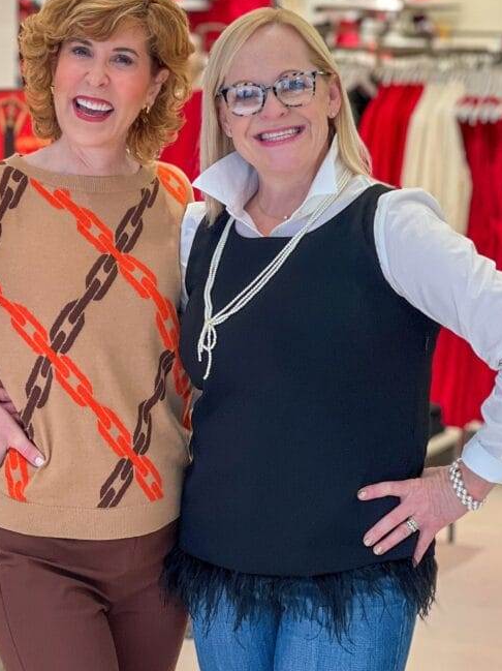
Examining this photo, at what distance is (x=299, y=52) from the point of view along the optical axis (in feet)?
7.61

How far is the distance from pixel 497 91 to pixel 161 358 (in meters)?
4.38

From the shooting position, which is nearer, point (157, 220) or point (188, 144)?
point (157, 220)

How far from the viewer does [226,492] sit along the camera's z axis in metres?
2.28

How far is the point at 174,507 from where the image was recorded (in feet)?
7.99

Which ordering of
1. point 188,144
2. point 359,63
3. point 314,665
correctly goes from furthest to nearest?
point 359,63, point 188,144, point 314,665

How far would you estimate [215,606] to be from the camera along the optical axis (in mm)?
2289

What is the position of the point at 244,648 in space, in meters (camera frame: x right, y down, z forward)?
(-0.01, 0.43, 2.29)

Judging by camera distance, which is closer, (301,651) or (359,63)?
(301,651)

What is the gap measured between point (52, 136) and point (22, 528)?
0.61 m

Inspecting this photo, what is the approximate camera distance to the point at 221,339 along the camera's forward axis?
2272mm

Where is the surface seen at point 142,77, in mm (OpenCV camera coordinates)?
(-162, -384, 2486)

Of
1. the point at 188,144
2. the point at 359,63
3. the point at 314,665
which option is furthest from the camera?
the point at 359,63

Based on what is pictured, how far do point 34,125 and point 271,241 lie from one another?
502 millimetres

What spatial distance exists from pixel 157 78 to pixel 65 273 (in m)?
0.36

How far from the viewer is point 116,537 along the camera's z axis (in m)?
2.37

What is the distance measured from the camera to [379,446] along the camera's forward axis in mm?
2248

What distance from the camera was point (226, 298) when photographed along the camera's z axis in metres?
2.29

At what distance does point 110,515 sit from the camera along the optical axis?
7.78 ft

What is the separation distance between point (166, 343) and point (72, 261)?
183mm

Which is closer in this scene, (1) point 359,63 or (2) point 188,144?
(2) point 188,144

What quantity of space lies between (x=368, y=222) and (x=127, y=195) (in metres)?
0.44

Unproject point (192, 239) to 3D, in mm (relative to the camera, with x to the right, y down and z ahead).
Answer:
(-86, -142, 2481)
